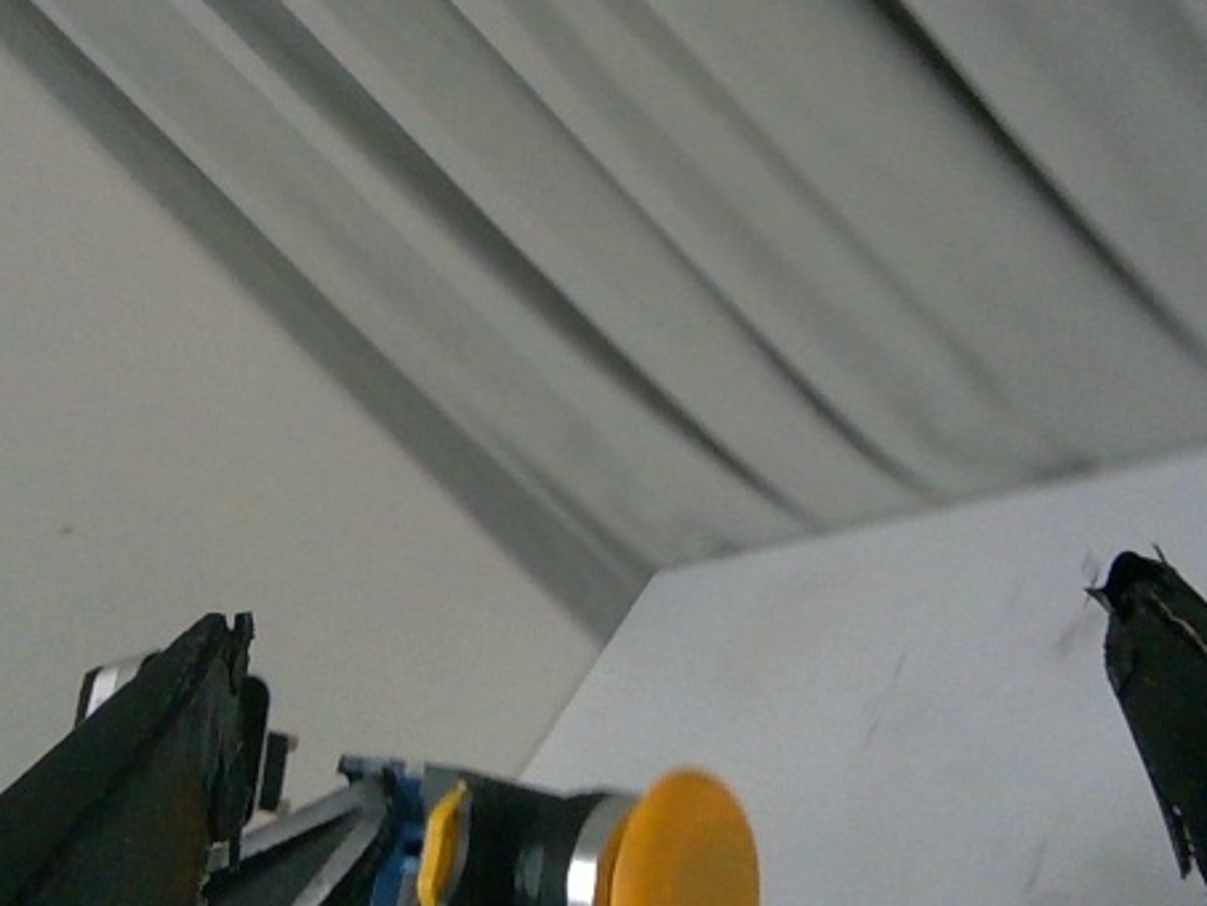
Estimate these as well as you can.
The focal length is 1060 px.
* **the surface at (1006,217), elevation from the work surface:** 188 millimetres
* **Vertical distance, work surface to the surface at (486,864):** 313 millimetres
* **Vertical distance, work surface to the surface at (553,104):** 383 millimetres
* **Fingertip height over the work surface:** 354 millimetres
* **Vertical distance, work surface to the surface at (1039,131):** 223 millimetres
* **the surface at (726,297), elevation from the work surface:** 221 millimetres
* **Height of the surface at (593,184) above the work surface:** 332 millimetres
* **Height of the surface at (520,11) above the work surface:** 432 millimetres
